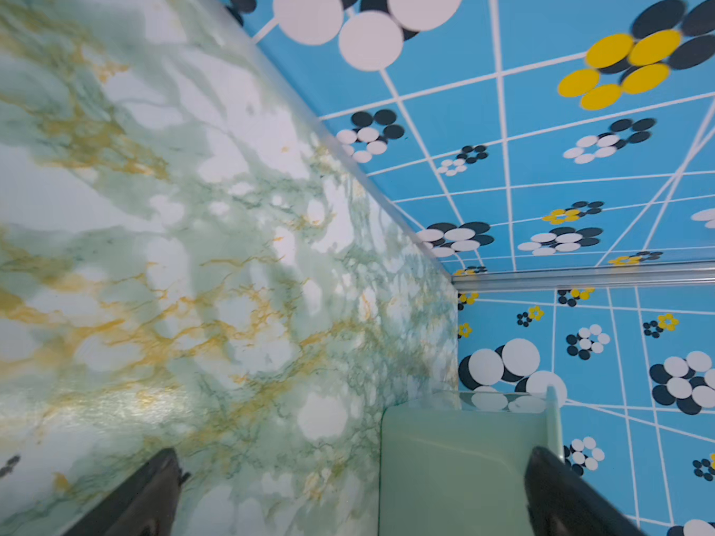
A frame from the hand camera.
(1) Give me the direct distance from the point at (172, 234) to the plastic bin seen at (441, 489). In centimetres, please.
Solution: 36.2
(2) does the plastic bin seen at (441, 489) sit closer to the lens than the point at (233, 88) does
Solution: No
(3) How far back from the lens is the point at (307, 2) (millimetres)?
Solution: 271
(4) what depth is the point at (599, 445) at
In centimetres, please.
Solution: 71.6
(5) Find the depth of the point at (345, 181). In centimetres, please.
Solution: 39.2
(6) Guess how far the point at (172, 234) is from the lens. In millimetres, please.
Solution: 202
